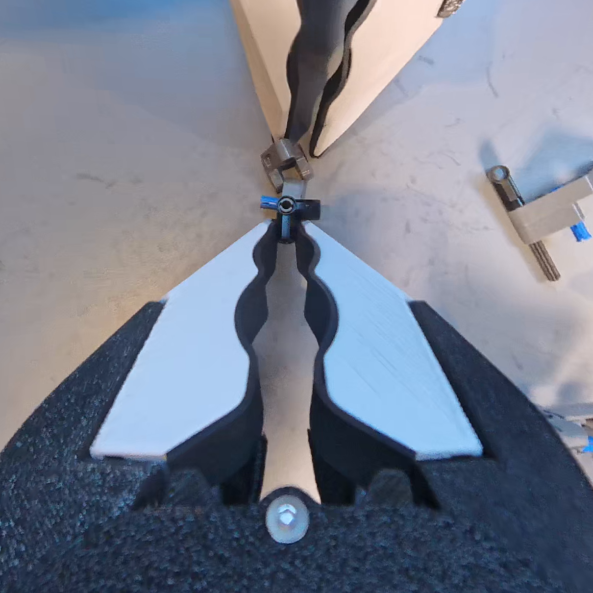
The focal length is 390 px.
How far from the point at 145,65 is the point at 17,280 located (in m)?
0.101

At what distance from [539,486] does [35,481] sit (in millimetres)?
75

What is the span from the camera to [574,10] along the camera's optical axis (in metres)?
0.168

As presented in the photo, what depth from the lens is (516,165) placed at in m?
0.169

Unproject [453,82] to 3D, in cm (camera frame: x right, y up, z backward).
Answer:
(6.8, 9.5, -16.5)

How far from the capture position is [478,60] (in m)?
0.166

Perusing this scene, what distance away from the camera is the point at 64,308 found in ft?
0.515

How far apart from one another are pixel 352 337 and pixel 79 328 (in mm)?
122

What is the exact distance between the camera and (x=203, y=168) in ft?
0.521

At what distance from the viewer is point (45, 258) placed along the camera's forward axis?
0.510 ft

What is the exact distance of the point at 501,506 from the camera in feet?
0.197

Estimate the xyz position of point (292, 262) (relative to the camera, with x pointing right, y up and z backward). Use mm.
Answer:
(-2, 16, -164)

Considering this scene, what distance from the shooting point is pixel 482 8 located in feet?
0.540

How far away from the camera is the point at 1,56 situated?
0.150 m

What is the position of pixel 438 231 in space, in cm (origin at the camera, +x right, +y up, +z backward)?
(6.1, 2.9, -16.8)
